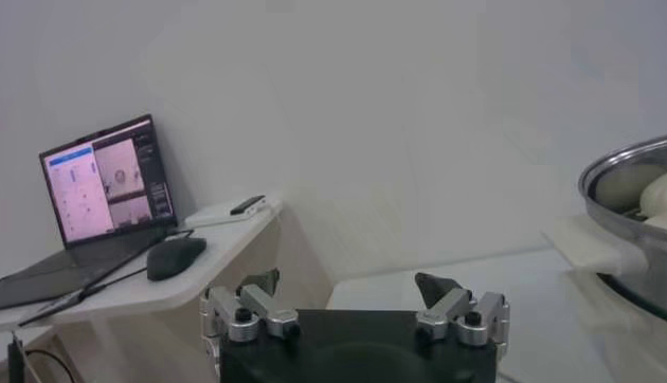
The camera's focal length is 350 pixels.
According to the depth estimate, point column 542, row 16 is 53.5 cm from the camera.
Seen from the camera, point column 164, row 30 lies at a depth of 69.1 cm.
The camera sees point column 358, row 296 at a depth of 67.1 cm.
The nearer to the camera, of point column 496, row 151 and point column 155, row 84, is point column 496, row 151.
